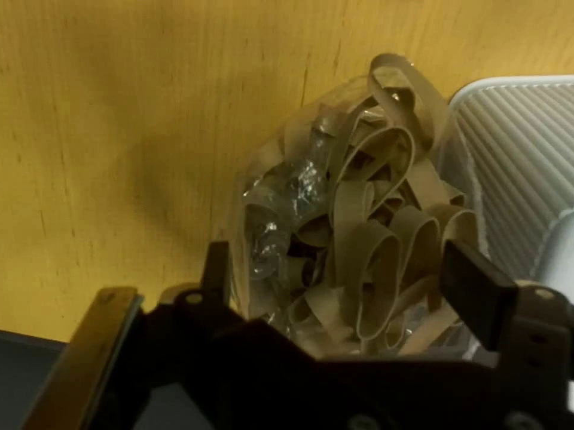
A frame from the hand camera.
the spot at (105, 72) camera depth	33.2 cm
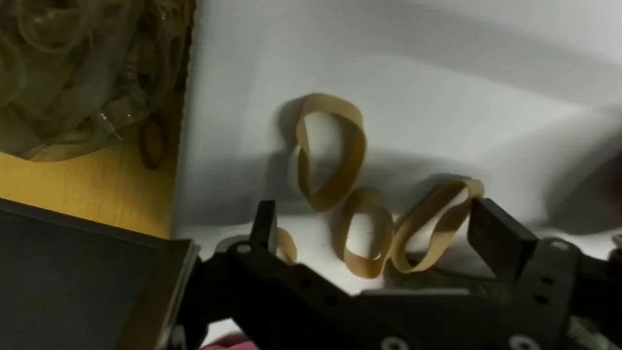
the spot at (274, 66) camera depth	12.8 cm
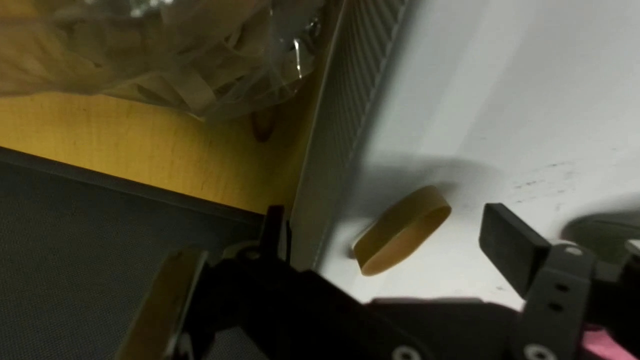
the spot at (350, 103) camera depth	18.4 cm
